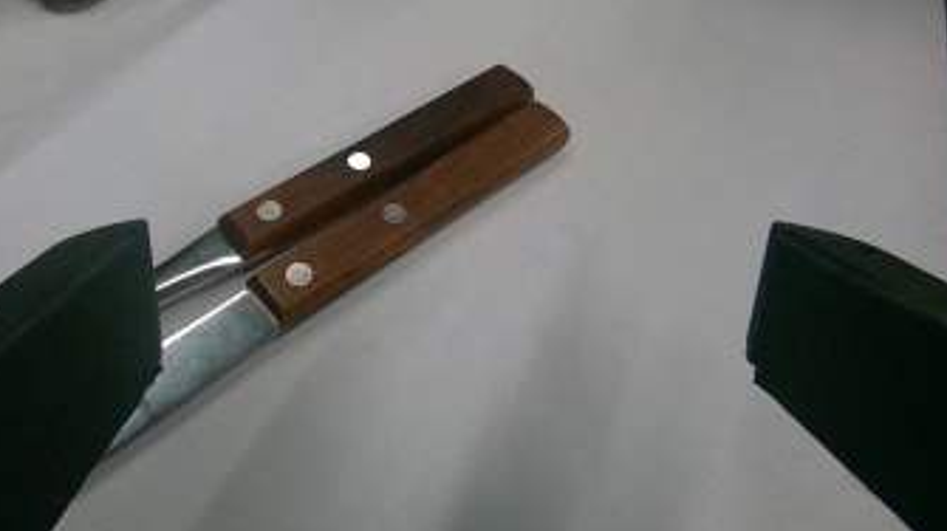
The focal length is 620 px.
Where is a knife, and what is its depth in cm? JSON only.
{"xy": [298, 283], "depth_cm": 13.3}
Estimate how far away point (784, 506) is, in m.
0.124
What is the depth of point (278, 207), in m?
0.144
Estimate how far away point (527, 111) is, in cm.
17.4
